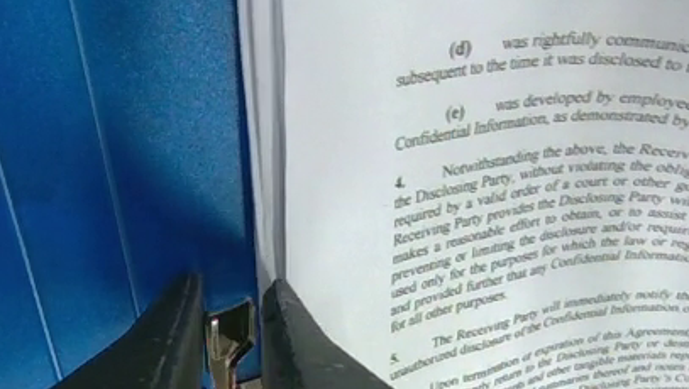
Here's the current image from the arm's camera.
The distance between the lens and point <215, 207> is 5.7 inches.
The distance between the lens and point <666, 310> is 8.6 inches.
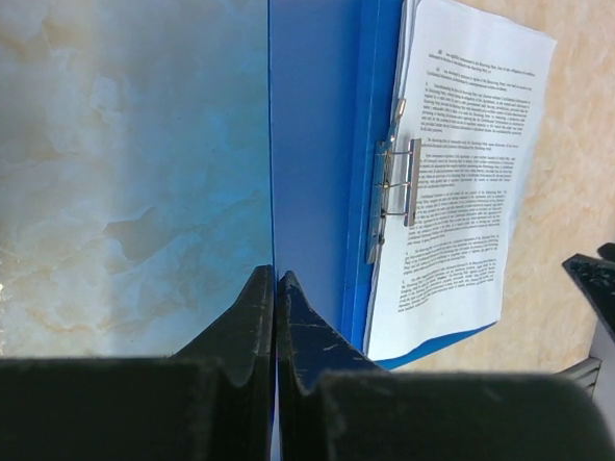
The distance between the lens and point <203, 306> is 11.3 inches.
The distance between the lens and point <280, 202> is 11.4 inches.
